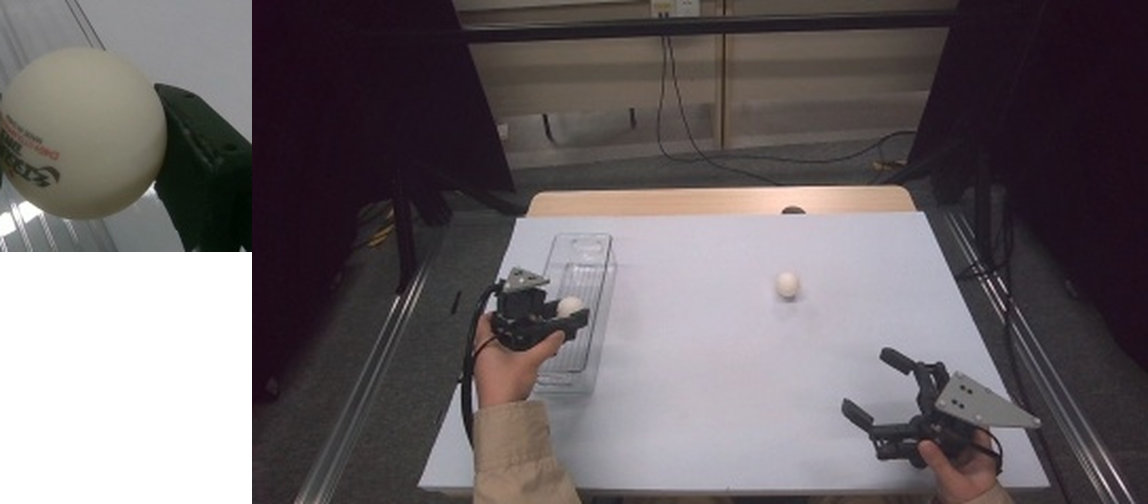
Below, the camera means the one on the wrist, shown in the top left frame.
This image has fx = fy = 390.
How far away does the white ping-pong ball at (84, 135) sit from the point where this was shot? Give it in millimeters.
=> approximately 70 millimeters
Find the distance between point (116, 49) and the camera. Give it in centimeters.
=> approximately 23.6 centimeters
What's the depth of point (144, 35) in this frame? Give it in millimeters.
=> approximately 246 millimeters
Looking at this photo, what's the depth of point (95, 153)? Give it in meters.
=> approximately 0.071 meters
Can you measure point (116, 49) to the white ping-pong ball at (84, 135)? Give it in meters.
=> approximately 0.172 meters
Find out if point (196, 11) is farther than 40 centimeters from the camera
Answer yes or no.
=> no
